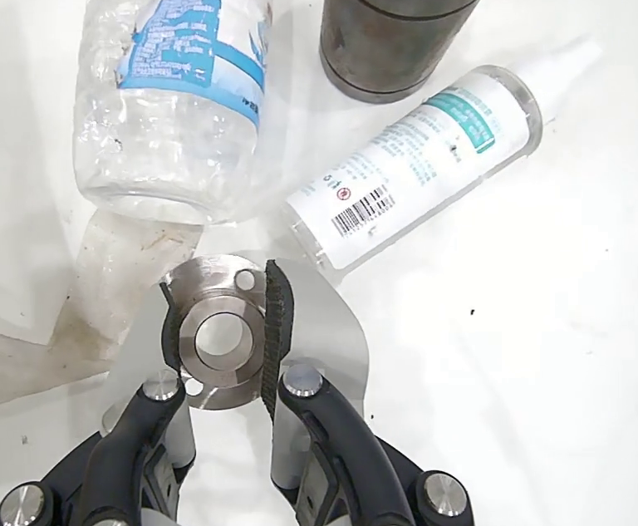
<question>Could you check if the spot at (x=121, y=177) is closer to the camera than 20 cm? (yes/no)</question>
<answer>Yes</answer>
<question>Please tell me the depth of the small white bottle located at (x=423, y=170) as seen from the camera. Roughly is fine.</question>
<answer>About 14 cm from the camera.</answer>
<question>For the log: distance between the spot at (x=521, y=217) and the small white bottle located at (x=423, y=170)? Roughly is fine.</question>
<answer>About 7 cm, straight-line.</answer>
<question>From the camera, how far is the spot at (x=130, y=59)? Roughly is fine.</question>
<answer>Its depth is about 12 cm.</answer>
